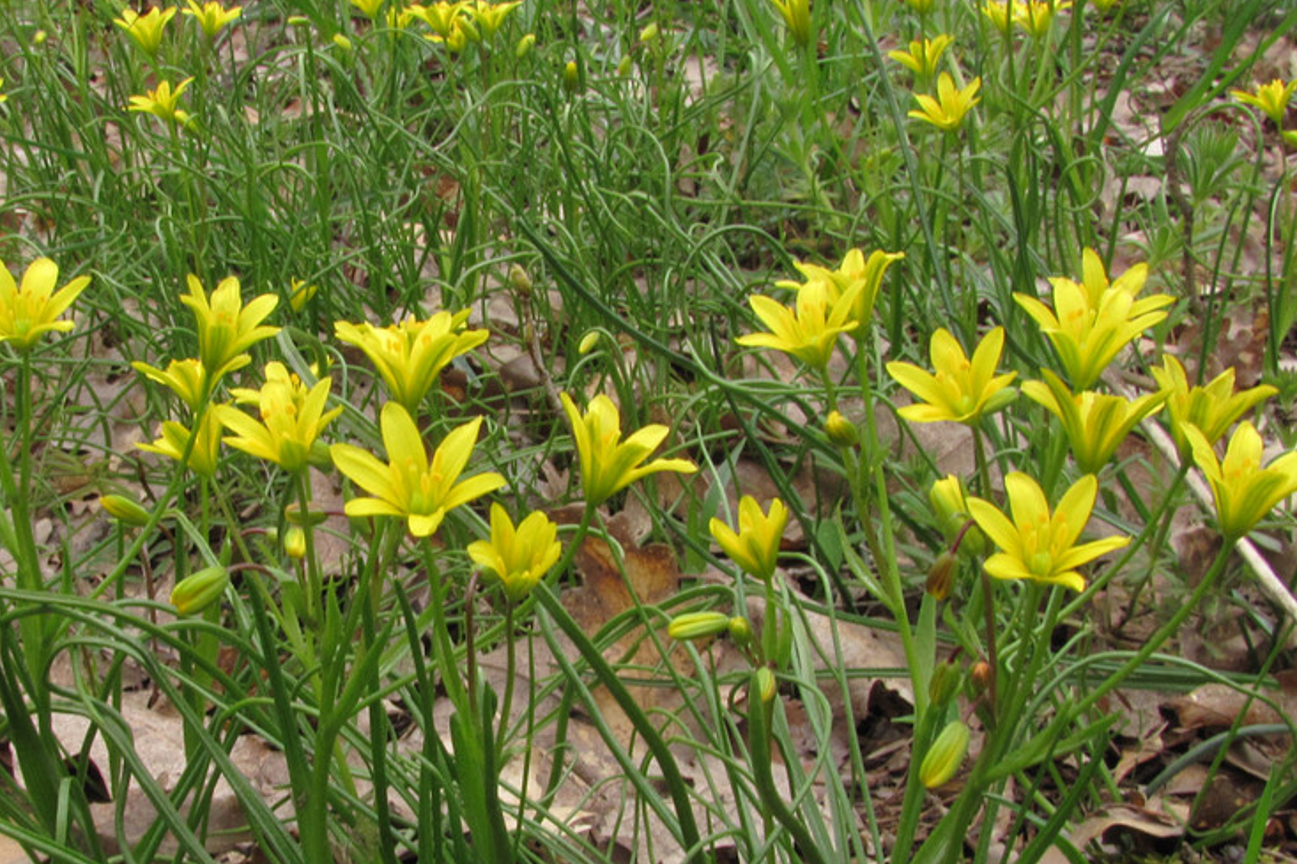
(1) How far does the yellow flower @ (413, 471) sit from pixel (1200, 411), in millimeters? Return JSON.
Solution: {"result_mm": 125}
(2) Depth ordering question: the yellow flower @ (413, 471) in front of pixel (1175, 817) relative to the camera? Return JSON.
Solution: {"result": true}
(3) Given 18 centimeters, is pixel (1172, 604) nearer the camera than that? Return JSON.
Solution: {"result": false}
